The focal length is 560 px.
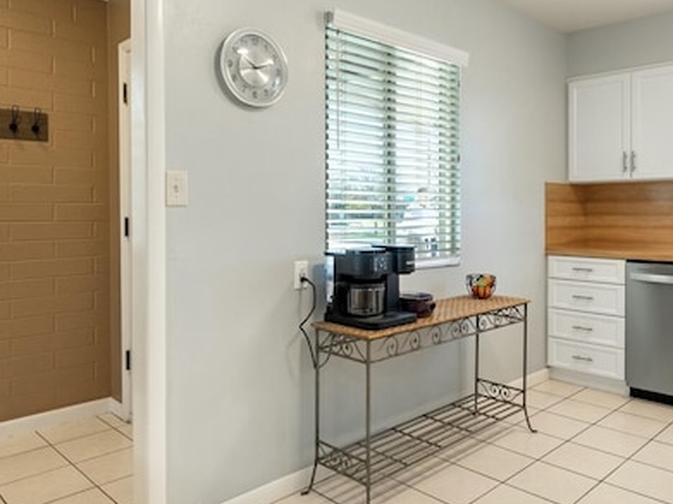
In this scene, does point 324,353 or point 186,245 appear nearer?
point 186,245

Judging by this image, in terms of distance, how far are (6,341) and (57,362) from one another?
0.30 meters

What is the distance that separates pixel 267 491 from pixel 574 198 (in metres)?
3.12

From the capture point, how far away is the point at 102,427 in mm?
3389

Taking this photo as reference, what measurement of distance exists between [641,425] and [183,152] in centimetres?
283

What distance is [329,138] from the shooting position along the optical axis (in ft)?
8.49

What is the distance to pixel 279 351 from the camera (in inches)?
97.0

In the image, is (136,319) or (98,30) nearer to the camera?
(136,319)

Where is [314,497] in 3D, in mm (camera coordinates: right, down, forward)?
(-87, 1053, 2505)

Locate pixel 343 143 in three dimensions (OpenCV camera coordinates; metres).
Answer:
(0.04, -0.52, 2.64)

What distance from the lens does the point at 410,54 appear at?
292cm

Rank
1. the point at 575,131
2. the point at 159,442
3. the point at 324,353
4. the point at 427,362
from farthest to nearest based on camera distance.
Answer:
1. the point at 575,131
2. the point at 427,362
3. the point at 324,353
4. the point at 159,442

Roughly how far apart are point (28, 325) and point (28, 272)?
0.97ft

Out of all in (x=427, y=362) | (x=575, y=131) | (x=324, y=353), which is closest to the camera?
(x=324, y=353)

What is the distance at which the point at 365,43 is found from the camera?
2.70 metres

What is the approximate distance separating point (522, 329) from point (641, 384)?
788mm

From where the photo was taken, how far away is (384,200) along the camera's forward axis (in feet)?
9.32

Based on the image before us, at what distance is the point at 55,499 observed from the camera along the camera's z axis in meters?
2.57

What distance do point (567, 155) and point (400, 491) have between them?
2781 millimetres

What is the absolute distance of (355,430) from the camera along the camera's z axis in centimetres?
278

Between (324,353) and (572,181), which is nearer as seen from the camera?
(324,353)

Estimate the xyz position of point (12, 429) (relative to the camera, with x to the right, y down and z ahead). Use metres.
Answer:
(-1.73, 0.95, 3.27)

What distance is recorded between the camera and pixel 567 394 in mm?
3651
